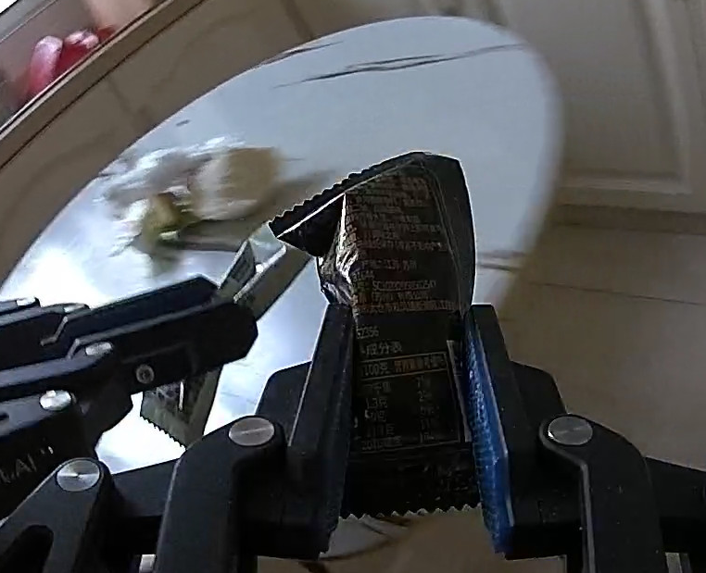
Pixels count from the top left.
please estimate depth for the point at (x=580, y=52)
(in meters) 0.808m
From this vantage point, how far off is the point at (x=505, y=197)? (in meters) 0.262m
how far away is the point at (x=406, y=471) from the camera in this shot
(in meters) 0.104m
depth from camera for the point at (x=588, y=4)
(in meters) 0.730m
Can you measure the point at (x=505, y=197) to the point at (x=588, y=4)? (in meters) 0.664m
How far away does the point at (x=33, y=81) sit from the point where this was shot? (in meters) 1.089m
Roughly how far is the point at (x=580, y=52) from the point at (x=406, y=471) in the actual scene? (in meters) 0.887m
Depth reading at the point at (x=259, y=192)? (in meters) 0.369m
